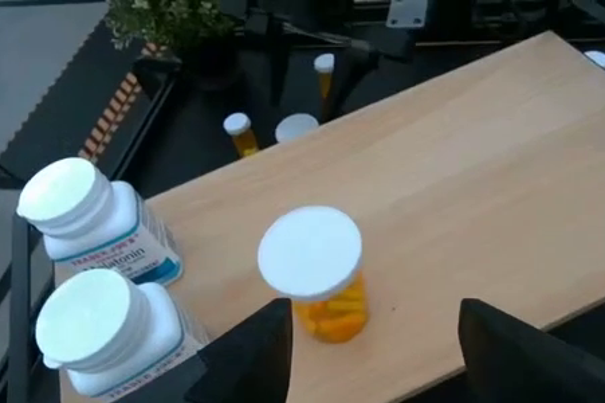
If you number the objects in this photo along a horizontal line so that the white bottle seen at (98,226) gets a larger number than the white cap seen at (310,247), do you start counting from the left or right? Right.
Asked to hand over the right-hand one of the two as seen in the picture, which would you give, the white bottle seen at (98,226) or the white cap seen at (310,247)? The white cap.
